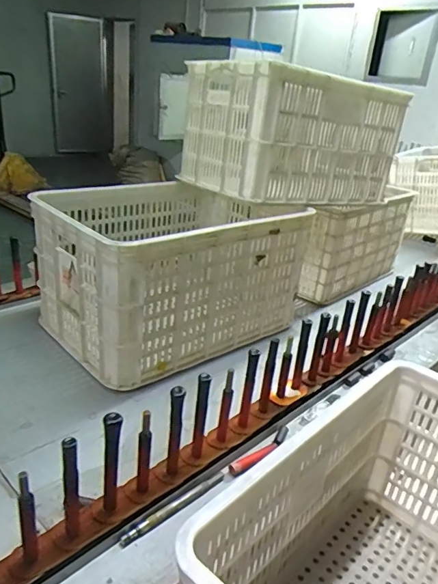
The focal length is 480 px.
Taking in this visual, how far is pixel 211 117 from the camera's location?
106.4cm

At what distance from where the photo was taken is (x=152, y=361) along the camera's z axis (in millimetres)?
908

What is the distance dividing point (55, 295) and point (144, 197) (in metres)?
0.33

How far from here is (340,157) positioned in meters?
1.10

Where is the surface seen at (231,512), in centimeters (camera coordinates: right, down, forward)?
(1.4, 23.9, 51.1)

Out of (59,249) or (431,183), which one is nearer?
(59,249)

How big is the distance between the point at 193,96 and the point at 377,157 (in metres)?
0.46

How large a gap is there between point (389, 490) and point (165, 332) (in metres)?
0.51

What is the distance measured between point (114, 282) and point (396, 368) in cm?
48.4

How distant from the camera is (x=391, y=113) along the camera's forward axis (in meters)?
1.14

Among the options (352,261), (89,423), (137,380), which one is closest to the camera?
(89,423)

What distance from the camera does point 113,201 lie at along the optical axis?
3.618 feet

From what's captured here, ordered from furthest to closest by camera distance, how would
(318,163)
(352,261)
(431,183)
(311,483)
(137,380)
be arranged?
1. (431,183)
2. (352,261)
3. (318,163)
4. (137,380)
5. (311,483)

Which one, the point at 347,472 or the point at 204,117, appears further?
the point at 204,117

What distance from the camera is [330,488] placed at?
74.5 centimetres

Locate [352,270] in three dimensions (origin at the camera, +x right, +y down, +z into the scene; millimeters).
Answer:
(377, -62, 1358)

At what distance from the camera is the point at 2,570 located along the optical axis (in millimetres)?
525

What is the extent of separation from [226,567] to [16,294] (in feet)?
2.78

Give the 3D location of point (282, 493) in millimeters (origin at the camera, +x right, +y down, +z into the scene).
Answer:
(81, 257, 604)

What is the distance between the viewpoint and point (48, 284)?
101.7 centimetres

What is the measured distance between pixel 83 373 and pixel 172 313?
21.1 cm

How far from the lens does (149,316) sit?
849 mm

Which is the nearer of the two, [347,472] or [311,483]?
[311,483]
